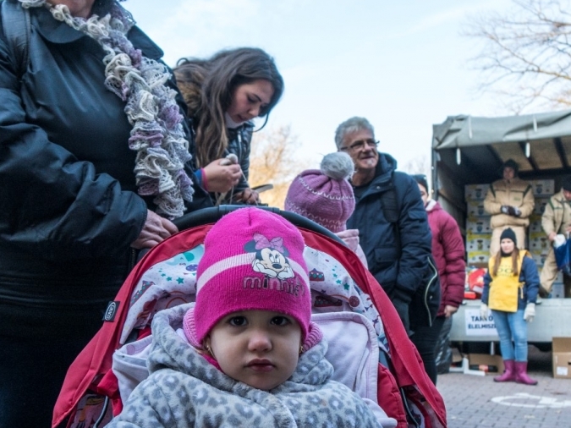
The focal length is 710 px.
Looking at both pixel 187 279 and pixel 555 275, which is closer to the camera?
pixel 187 279

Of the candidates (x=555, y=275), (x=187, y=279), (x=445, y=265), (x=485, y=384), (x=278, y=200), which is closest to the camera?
(x=187, y=279)

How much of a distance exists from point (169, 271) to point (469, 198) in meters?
10.4

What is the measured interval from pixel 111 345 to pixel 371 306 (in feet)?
2.76

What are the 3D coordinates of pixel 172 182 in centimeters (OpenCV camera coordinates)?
(-36, -10, 227)

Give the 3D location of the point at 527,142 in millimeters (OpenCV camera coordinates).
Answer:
(3411, -1002, 10023)

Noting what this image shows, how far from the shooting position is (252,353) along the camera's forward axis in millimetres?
1663

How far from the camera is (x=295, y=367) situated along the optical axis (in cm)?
177

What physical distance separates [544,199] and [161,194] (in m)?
10.5

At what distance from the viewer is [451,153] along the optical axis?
10.6m

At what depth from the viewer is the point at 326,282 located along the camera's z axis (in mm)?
2182

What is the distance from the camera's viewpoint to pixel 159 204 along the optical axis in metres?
2.35

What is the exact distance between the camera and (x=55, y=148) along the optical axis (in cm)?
189

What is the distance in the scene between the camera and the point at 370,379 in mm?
1939

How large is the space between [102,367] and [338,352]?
65 centimetres

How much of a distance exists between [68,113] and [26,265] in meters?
0.45

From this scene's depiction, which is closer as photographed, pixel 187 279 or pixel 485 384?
pixel 187 279

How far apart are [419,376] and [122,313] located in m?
0.84

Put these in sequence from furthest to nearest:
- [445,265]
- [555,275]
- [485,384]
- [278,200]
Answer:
[278,200]
[555,275]
[485,384]
[445,265]

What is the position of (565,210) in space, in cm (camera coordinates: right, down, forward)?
(430, -5, 1085)

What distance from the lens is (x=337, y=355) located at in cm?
199

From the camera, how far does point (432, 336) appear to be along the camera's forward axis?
5264mm

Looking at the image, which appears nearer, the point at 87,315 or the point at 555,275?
the point at 87,315
